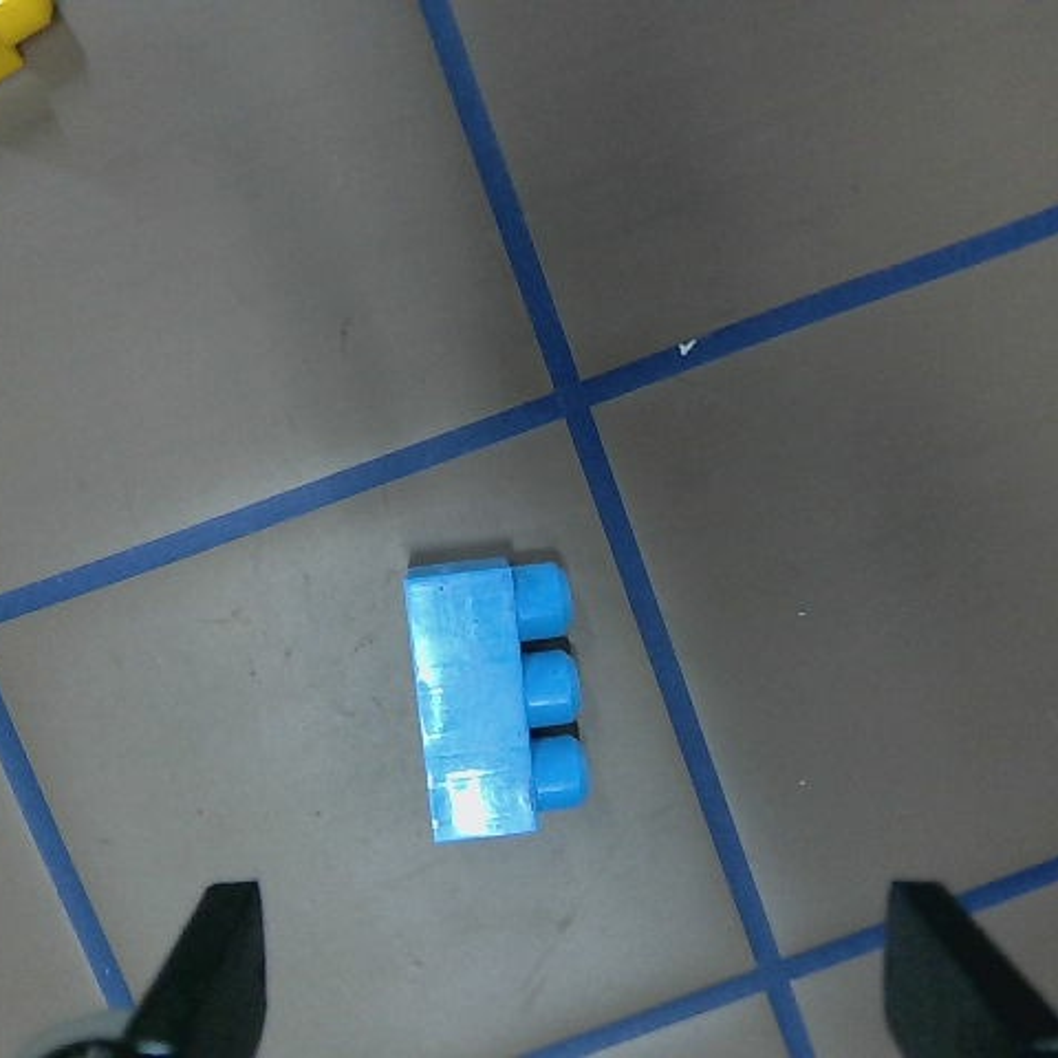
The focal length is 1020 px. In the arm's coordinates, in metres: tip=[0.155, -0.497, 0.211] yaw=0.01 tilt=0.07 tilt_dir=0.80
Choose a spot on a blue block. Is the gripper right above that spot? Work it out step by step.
Blue block: pixel (483, 693)
Where the gripper would land: (516, 664)
Offset right in the image ≈ -0.011 m
Offset up in the image ≈ -0.010 m
Image right, in the arm's axes = (cos(yaw), sin(yaw)) = (cos(0.01), sin(0.01)) = (1.000, 0.010)
Image up, in the arm's axes = (-sin(yaw), cos(yaw)) = (-0.010, 1.000)
Move = offset right × image right + offset up × image up = -0.011 × (1.000, 0.010) + (-0.010) × (-0.010, 1.000) = (-0.011, -0.010) m
New position = tip + move = (0.155, -0.497) + (-0.011, -0.010) = (0.144, -0.507) m
Length of the move = √((-0.011)² + (-0.010)²) = 0.015 m
Lined up (within 0.02 m)? 0.015 < 0.02, so yes
